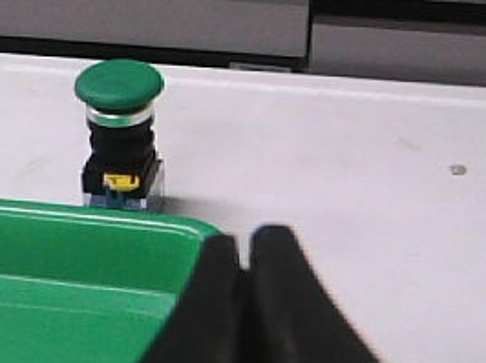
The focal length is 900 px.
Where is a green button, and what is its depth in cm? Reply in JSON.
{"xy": [117, 84], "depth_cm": 38.7}
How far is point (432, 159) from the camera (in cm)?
47.7
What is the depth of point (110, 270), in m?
0.38
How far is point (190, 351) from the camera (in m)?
0.08
